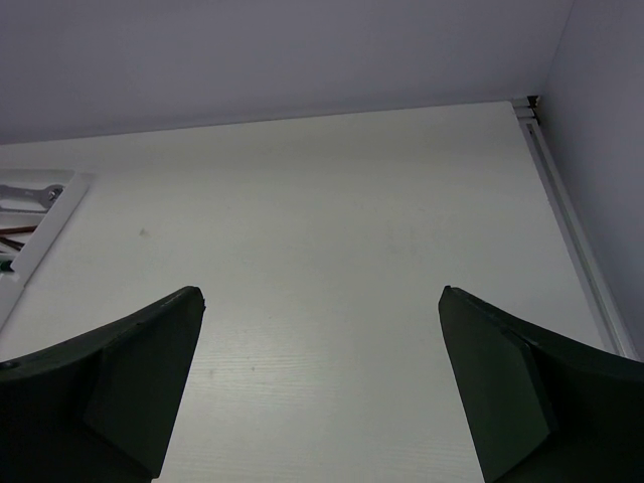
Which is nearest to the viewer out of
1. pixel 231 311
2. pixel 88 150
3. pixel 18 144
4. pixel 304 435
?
pixel 304 435

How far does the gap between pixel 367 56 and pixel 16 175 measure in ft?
2.27

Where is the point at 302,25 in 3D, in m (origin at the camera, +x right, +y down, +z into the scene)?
(-0.025, -0.338, 0.622)

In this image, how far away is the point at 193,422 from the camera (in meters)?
0.45

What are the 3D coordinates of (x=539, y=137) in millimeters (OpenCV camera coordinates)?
(359, -167, 638)

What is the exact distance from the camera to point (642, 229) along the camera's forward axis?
445mm

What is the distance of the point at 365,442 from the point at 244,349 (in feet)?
0.58

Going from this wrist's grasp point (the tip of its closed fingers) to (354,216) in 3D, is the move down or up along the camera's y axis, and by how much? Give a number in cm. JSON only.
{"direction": "up", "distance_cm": 5.5}

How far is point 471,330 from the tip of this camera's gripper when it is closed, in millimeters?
56

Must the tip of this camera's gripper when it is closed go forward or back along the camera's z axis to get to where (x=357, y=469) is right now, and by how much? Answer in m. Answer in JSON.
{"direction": "forward", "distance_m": 0.248}

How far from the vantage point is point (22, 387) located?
2.43 inches

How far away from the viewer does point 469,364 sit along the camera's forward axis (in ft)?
0.38

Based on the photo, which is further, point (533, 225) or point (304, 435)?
point (533, 225)

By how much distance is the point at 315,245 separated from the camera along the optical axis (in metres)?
0.57

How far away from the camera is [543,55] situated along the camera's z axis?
63.9 centimetres

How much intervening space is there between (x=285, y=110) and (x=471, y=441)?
612mm

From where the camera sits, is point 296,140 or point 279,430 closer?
point 279,430

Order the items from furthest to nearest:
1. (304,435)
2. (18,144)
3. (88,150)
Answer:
(18,144), (88,150), (304,435)

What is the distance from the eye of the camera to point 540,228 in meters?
0.53

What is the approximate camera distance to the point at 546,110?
2.178 ft

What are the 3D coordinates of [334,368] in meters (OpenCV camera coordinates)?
(0.019, 0.150, 0.460)

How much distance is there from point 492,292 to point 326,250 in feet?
0.73

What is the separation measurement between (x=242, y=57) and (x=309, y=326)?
1.536 feet

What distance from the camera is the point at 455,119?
680 millimetres

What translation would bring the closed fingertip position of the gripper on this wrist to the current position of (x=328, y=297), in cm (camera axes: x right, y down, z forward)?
(1.3, 5.4, 36.6)

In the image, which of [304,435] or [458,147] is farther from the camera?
[458,147]

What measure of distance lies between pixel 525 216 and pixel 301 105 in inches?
17.08
